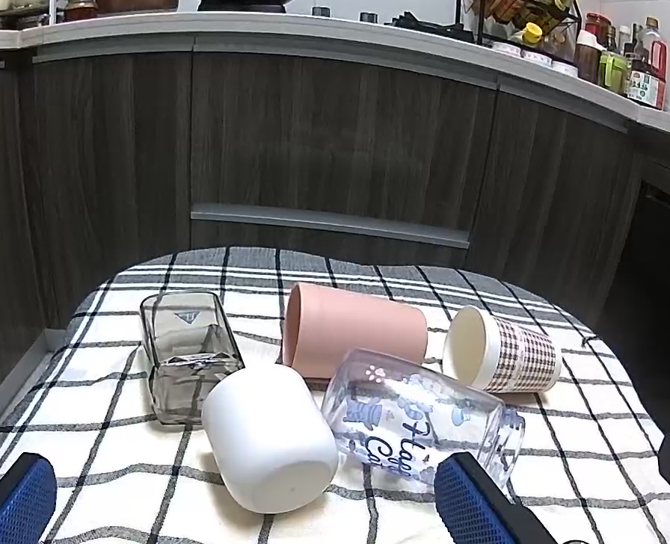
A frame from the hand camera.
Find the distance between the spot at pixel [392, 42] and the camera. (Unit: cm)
78.4 centimetres
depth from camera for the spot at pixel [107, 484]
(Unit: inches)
9.0 inches
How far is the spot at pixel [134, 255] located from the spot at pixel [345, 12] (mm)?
976 millimetres
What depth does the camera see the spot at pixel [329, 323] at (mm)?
335 millimetres
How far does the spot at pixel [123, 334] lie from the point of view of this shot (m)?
0.377 metres
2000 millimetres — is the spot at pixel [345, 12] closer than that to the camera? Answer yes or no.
Yes
